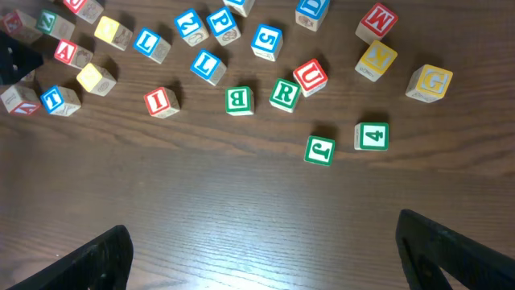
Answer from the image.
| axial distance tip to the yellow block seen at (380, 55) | 23.3 centimetres |
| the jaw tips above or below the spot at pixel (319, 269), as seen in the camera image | above |
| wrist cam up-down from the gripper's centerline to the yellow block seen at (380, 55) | up 4.0 centimetres |
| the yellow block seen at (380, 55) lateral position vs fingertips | right 13.9 centimetres |
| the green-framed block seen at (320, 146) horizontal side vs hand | right |
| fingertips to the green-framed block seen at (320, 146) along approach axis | 19.9 centimetres |
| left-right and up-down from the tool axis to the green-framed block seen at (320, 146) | right 7.4 centimetres; down 5.5 centimetres |
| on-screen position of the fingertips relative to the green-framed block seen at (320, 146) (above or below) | below |
